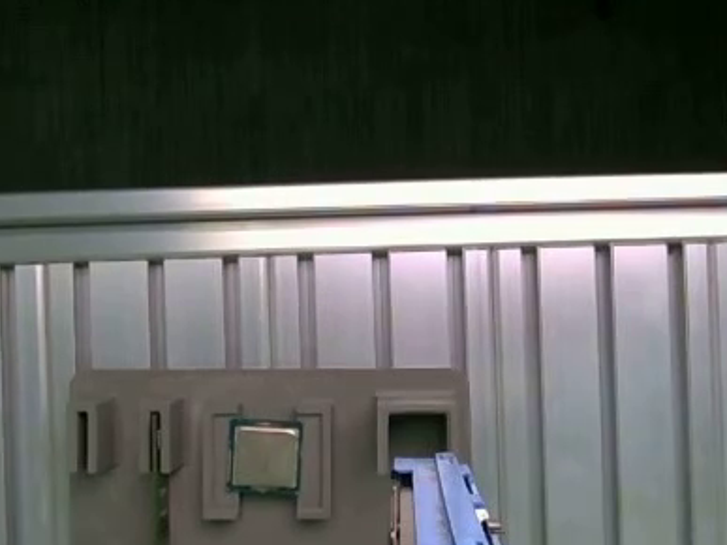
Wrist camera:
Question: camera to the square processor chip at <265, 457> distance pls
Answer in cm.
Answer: It's about 37.1cm away.

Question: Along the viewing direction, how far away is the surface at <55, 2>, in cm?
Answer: 124.8cm, roughly.

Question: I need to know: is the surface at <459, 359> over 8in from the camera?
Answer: Yes

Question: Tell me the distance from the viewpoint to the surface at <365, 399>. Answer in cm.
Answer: 38.4cm from the camera.

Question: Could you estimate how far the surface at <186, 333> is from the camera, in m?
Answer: Looks like 0.396m.

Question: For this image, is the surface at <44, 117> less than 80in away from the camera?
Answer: Yes

